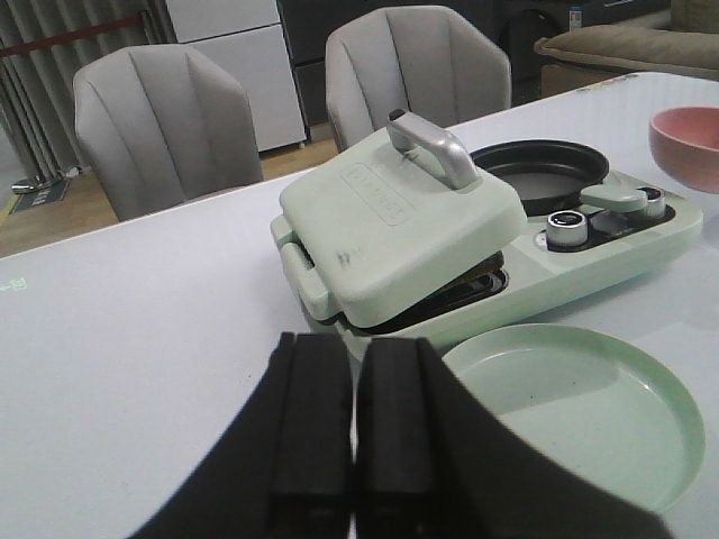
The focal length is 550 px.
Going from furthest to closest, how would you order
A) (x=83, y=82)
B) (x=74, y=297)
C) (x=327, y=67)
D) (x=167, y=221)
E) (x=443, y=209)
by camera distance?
(x=83, y=82) → (x=327, y=67) → (x=167, y=221) → (x=74, y=297) → (x=443, y=209)

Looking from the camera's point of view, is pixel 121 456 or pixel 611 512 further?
pixel 121 456

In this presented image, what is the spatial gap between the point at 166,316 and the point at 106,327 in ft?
0.221

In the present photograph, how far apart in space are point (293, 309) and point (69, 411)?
0.224 metres

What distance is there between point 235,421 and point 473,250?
0.349 metres

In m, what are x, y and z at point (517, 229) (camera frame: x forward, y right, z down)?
(0.423, 0.120, -0.011)

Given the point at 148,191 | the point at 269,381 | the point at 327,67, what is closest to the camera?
the point at 269,381

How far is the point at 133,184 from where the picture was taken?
5.139 ft

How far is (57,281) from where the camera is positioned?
729 millimetres

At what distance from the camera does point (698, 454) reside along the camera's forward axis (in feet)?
1.103

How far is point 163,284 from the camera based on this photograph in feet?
2.212

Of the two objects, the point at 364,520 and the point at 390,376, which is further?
the point at 390,376

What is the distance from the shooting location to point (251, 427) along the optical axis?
81 millimetres

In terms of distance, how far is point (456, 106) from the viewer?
1435 millimetres

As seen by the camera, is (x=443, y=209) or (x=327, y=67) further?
(x=327, y=67)

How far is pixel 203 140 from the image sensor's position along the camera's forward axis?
168.3 centimetres

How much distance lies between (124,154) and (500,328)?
1.378 meters

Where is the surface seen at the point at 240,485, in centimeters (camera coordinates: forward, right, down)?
(6.8, -1.5, 3.0)

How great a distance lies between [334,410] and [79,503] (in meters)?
0.411

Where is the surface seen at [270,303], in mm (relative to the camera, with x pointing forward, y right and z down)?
(597, -98, 64)

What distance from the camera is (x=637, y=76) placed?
107.2 centimetres

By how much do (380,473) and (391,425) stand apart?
1.0 centimetres

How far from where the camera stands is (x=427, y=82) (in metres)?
1.427
